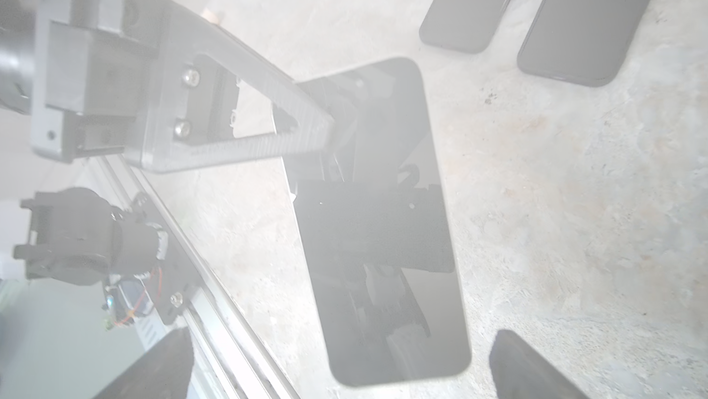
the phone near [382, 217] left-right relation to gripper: right
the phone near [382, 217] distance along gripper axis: 6.0 centimetres
